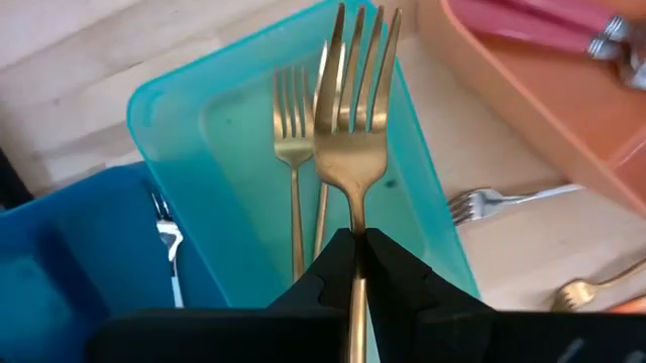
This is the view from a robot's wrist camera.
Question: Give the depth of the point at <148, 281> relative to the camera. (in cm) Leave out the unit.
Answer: 24.4

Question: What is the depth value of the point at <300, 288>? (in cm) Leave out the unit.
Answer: 6.4

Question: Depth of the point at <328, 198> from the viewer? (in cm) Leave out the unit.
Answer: 22.8

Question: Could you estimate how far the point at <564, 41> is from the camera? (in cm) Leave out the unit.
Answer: 18.0

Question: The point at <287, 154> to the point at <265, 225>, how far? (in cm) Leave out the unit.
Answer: 5.7

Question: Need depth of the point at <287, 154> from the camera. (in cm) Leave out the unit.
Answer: 20.8

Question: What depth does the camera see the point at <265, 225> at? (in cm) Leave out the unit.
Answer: 23.3

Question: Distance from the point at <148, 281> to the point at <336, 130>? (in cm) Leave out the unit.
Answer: 21.5

